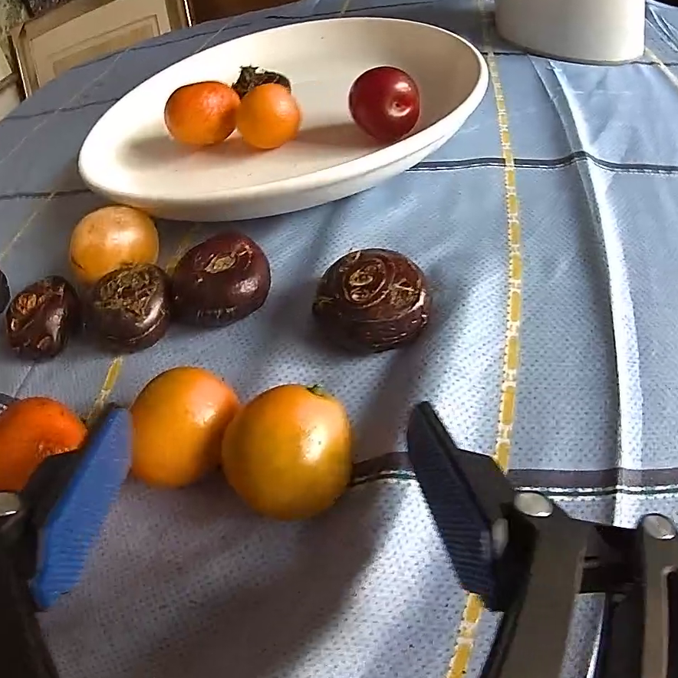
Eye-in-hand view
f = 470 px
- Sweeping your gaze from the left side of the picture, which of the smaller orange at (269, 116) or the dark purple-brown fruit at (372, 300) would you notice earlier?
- the smaller orange
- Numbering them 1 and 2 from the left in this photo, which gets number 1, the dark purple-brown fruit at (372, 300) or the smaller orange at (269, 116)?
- the smaller orange
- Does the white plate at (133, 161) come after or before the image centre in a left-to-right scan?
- before
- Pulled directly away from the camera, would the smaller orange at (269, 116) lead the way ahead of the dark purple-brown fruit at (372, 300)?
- yes
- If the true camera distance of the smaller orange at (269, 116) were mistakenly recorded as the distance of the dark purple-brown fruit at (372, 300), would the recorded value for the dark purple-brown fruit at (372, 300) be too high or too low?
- too high
